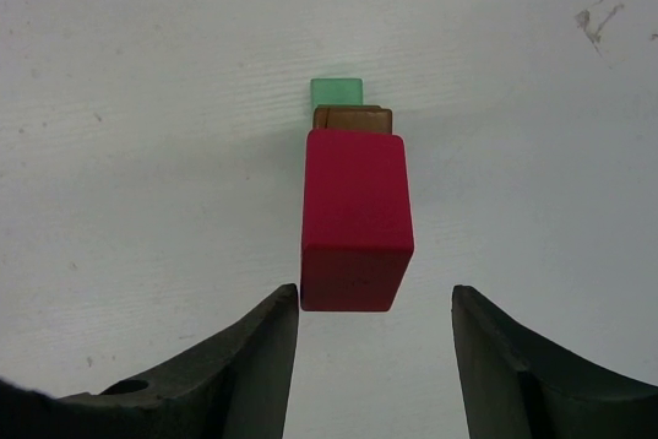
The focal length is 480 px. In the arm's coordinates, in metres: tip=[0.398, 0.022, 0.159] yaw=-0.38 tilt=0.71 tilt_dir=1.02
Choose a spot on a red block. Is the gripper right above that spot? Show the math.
Red block: pixel (358, 242)
Spot straight below the gripper: (379, 283)
Offset right in the image ≈ -0.008 m
Offset up in the image ≈ 0.016 m
Image right, in the arm's axes = (cos(yaw), sin(yaw)) = (cos(-0.38), sin(-0.38)) = (0.929, -0.371)
Image up, in the arm's axes = (-sin(yaw), cos(yaw)) = (0.371, 0.929)
Move = offset right × image right + offset up × image up = -0.008 × (0.929, -0.371) + 0.016 × (0.371, 0.929) = (-0.001, 0.018) m
Target = tip + move = (0.398, 0.022) + (-0.001, 0.018) = (0.397, 0.040) m
Distance to move = √((-0.001)² + 0.018²) = 0.018 m
Lined up (within 0.02 m)? 0.018 < 0.02, so yes
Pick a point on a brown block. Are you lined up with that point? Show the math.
Brown block: pixel (369, 119)
Spot straight below the gripper: (379, 283)
Offset right in the image ≈ 0.002 m
Offset up in the image ≈ 0.051 m
Image right, in the arm's axes = (cos(yaw), sin(yaw)) = (cos(-0.38), sin(-0.38)) = (0.929, -0.371)
Image up, in the arm's axes = (-sin(yaw), cos(yaw)) = (0.371, 0.929)
Move = offset right × image right + offset up × image up = 0.002 × (0.929, -0.371) + 0.051 × (0.371, 0.929) = (0.021, 0.047) m
Target = tip + move = (0.398, 0.022) + (0.021, 0.047) = (0.419, 0.069) m
Distance to move = √(0.021² + 0.047²) = 0.051 m
Lined up (within 0.02 m)? 0.051 ≥ 0.02, so no
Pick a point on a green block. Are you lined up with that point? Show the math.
Green block: pixel (329, 92)
Spot straight below the gripper: (379, 283)
Offset right in the image ≈ -0.009 m
Offset up in the image ≈ 0.070 m
Image right, in the arm's axes = (cos(yaw), sin(yaw)) = (cos(-0.38), sin(-0.38)) = (0.929, -0.371)
Image up, in the arm's axes = (-sin(yaw), cos(yaw)) = (0.371, 0.929)
Move = offset right × image right + offset up × image up = -0.009 × (0.929, -0.371) + 0.070 × (0.371, 0.929) = (0.018, 0.068) m
Target = tip + move = (0.398, 0.022) + (0.018, 0.068) = (0.416, 0.090) m
Distance to move = √(0.018² + 0.068²) = 0.070 m
Lined up (within 0.02 m)? 0.070 ≥ 0.02, so no
